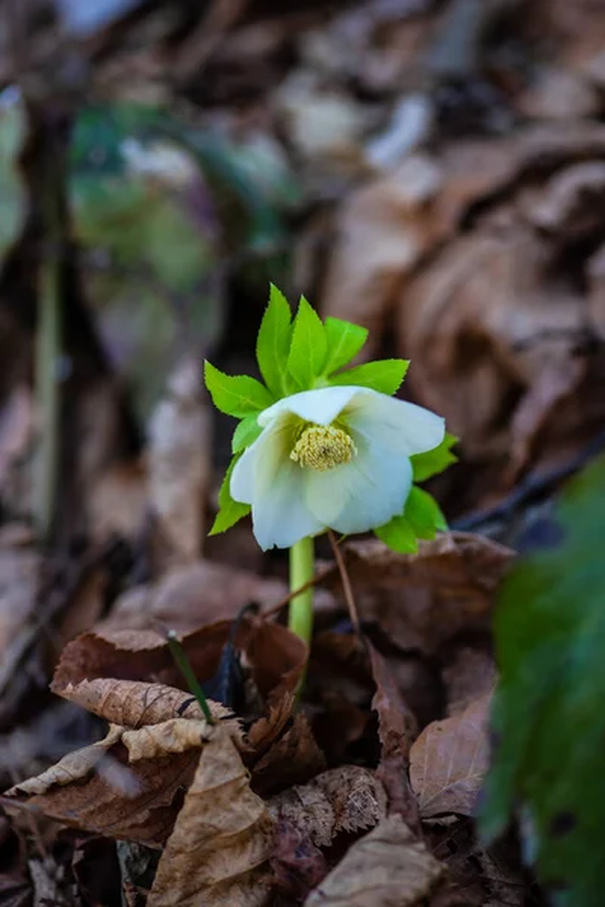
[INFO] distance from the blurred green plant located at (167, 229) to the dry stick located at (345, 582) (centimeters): 21
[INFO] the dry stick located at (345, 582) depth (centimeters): 31
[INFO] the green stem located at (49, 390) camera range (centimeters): 48
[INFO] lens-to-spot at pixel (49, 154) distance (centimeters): 50
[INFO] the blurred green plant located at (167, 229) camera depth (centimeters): 48
